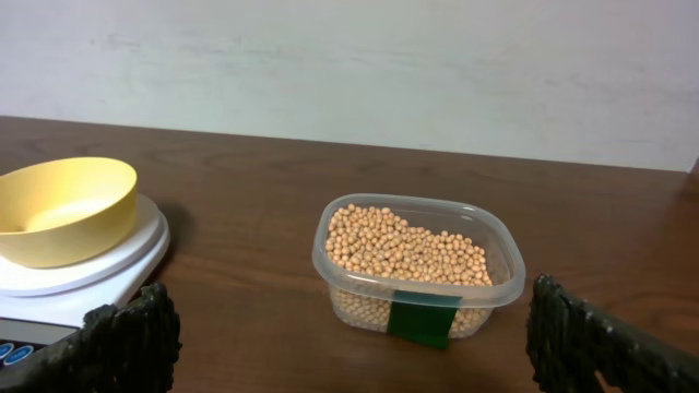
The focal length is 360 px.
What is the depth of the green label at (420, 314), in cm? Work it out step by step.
Real span ≈ 4.7 cm
Edges: (390, 307), (451, 323)
Span in pixels = √((451 - 390)² + (323 - 307)²) = 63 px
Distance = focal length · real span / span in pixels = 360 · 4.7 / 63 = 26.9 cm
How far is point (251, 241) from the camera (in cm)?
38.0
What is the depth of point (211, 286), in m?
0.325
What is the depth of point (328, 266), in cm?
24.9
